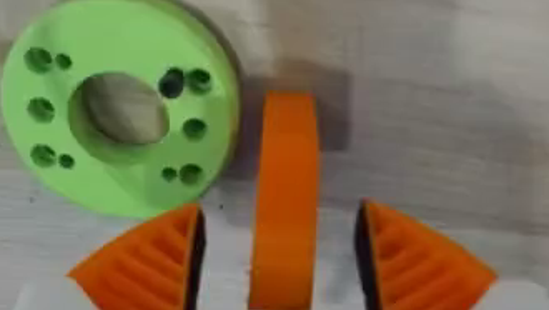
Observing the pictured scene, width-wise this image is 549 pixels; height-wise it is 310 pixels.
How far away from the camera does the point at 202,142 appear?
231 mm

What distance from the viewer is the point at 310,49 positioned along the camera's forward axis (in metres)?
0.237

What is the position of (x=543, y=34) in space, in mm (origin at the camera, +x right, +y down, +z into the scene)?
(101, -45, 233)

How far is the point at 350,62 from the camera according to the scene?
23.9 cm

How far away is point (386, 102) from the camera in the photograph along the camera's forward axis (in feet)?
0.806

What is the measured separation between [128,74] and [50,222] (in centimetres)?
8.2

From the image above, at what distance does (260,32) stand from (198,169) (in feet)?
0.192

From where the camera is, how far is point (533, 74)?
24.0 cm

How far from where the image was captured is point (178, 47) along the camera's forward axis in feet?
0.708

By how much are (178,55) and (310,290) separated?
0.312 feet

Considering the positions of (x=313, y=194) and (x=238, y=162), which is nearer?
(x=313, y=194)

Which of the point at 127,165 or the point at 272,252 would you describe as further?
the point at 127,165

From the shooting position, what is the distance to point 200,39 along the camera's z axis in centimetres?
21.7

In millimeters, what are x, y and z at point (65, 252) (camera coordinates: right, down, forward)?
(-97, 45, 279)

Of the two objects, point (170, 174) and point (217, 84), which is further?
point (170, 174)

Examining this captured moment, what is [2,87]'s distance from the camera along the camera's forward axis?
225 millimetres

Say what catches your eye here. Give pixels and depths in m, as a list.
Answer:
- green disc [118, 120]: 0.248 m

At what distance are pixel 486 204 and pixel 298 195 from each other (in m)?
0.113
